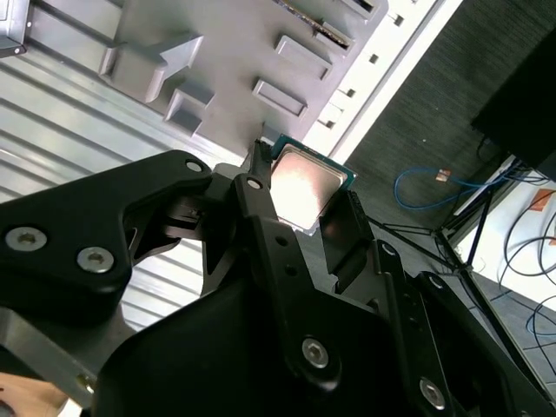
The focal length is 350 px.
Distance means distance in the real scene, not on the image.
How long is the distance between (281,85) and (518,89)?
3.589 ft

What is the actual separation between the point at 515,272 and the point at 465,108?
745 mm

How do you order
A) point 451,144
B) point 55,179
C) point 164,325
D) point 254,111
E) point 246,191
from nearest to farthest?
point 164,325 < point 246,191 < point 254,111 < point 55,179 < point 451,144

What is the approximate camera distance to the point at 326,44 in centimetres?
33.4

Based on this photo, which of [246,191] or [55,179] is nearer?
[246,191]

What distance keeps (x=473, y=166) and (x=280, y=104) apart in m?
1.230

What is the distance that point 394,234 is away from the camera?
128.5 cm

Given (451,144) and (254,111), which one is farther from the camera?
(451,144)

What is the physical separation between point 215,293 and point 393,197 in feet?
4.689

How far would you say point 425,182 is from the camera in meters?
1.372

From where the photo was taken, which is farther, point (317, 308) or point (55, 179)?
point (55, 179)

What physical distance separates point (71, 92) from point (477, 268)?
1.544 m

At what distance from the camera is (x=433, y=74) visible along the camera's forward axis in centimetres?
115.0

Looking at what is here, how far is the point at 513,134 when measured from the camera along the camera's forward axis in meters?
1.033

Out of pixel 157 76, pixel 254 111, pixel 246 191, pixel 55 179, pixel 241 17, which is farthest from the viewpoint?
pixel 55 179

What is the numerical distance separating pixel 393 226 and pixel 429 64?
1.979ft

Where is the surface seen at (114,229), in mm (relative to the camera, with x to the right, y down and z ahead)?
(-35, 5, 73)

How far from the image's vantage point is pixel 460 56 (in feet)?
3.667

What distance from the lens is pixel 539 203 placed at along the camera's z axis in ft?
4.096

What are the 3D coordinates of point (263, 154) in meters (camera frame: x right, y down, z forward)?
(-0.005, -0.021, 0.138)

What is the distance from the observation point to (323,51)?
33.8 cm

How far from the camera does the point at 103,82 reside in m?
0.367

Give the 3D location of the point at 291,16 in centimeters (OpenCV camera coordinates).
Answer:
(1.4, -17.9, 32.3)
